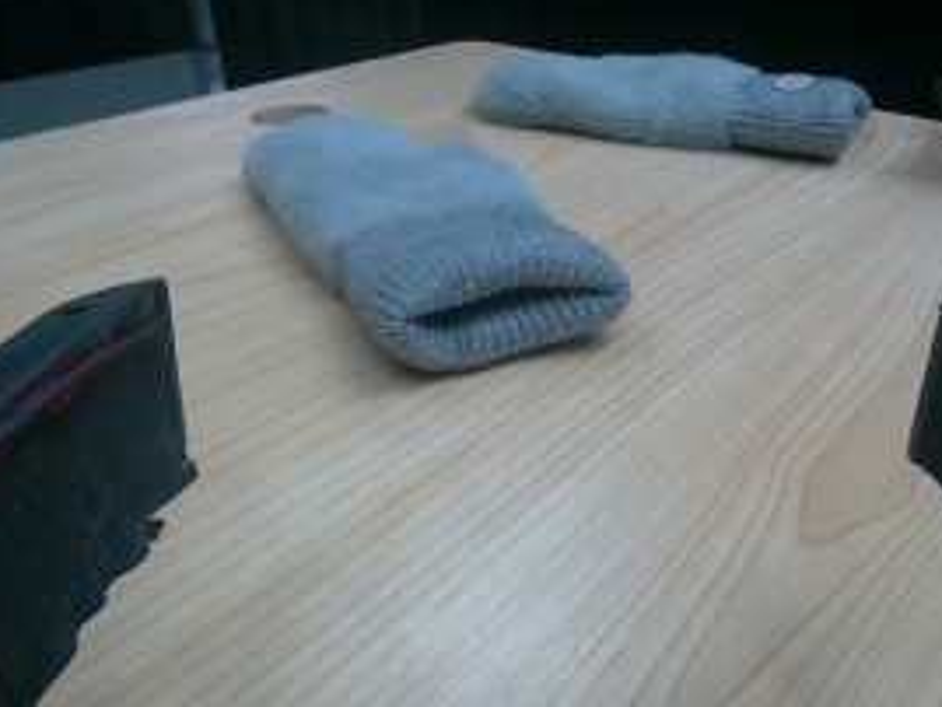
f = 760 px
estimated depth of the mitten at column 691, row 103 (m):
0.406
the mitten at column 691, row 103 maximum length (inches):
8.1
